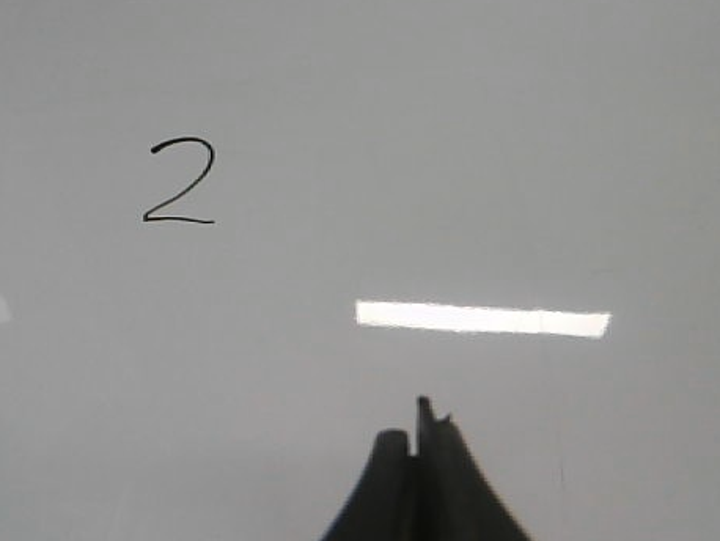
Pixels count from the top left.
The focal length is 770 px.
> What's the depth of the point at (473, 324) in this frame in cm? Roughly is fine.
37
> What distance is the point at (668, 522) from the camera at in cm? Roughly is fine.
35
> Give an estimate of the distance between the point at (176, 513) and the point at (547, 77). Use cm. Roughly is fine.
28
